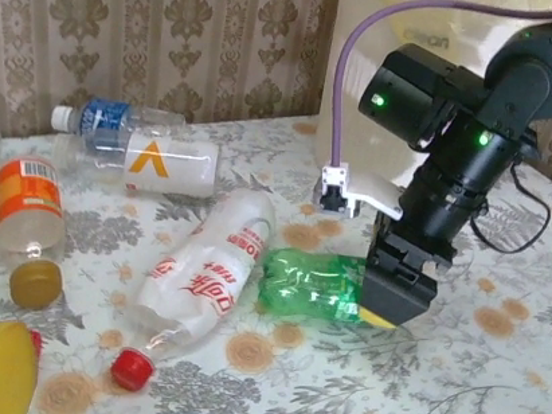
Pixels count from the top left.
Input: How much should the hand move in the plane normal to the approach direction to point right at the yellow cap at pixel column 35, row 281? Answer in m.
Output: Aligning the claw with the yellow cap at pixel column 35, row 281 in the gripper frame takes 0.206 metres to the left and 0.210 metres down.
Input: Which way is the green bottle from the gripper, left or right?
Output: In the photo, the green bottle is found to the right of the gripper.
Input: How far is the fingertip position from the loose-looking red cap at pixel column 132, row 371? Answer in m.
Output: The separation between the fingertips and the loose-looking red cap at pixel column 132, row 371 measures 0.339 metres.
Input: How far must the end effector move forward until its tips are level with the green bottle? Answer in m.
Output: Only counting the approach direction, the green bottle is forward of the fingertip plane by 0.303 metres.
